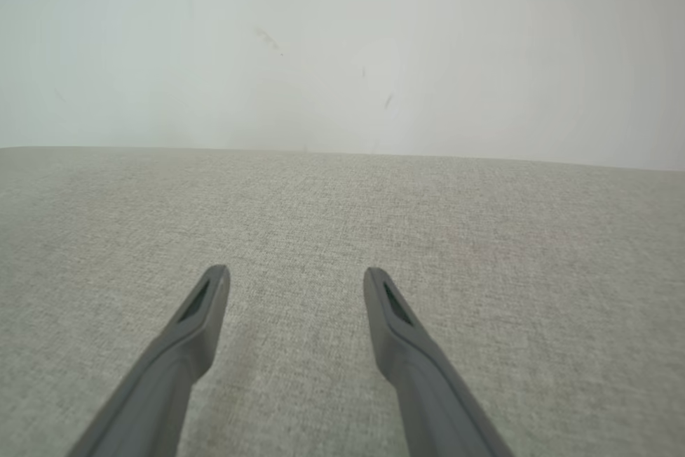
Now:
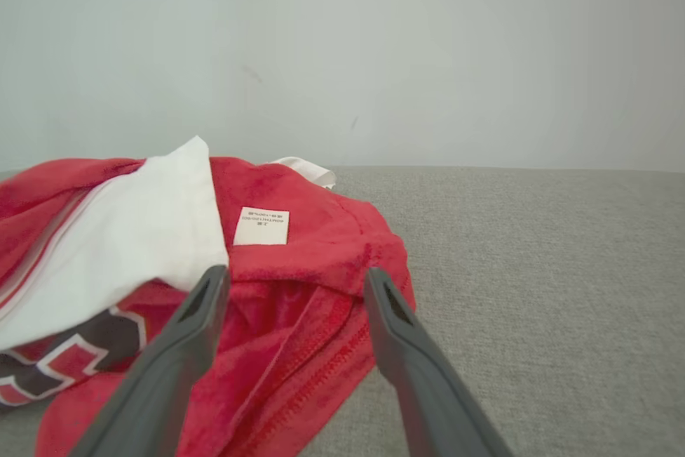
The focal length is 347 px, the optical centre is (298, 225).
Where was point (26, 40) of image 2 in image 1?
[25, 2]
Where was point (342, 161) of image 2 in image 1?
[373, 149]
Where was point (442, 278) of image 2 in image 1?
[546, 343]
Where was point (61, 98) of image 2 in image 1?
[62, 68]
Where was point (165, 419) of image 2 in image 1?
on the gripper
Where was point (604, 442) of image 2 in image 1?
out of view
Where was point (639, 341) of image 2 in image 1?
out of view
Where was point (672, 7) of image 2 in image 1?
out of view
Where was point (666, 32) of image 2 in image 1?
out of view
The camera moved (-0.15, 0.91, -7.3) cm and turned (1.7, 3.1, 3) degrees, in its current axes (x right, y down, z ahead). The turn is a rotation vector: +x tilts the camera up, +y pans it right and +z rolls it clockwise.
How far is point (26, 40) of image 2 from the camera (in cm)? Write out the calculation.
Same point in image 1: (25, 2)
Lens distortion: too large to triangulate
Depth ≈ 56.8 cm
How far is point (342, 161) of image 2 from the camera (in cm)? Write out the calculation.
Same point in image 1: (373, 149)
Lens distortion: small
Without the rotation = (373, 149) rotated by (-1.7, -3.1, -3) degrees = (349, 157)
Disparity in x = 349 − 342 = 7 px, too small to triangulate
Depth ≈ 55.9 cm
